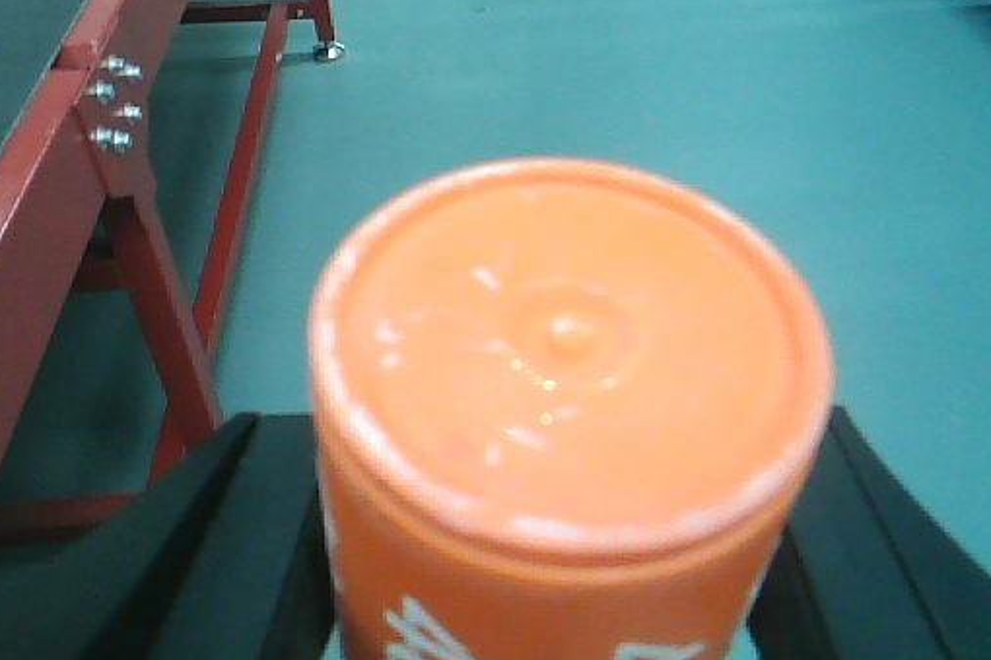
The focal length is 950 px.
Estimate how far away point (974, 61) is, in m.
2.21
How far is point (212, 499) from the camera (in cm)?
9.8
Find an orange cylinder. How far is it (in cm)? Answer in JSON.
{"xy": [570, 362], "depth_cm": 8.7}
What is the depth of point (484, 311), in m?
0.09
